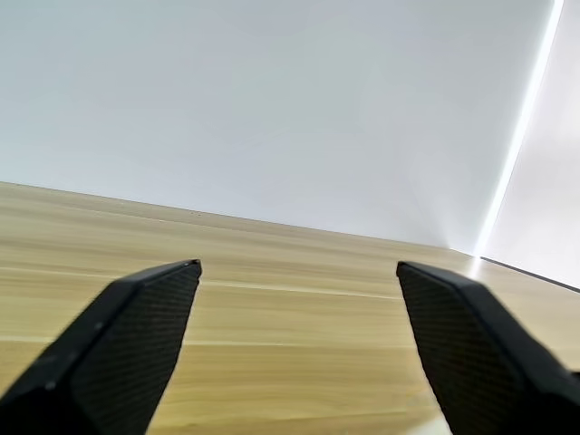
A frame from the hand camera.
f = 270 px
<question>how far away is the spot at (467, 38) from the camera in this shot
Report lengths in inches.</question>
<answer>Close to 25.0in.</answer>
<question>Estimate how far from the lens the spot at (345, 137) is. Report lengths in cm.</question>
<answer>About 63.7cm.</answer>
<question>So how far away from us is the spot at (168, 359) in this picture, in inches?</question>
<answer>About 3.1in from the camera.</answer>
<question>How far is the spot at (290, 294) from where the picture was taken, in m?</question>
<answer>I'd say 0.335m.</answer>
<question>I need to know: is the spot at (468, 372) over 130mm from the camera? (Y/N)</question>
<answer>N.</answer>
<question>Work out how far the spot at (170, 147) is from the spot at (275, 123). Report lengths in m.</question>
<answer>They're about 0.219m apart.</answer>
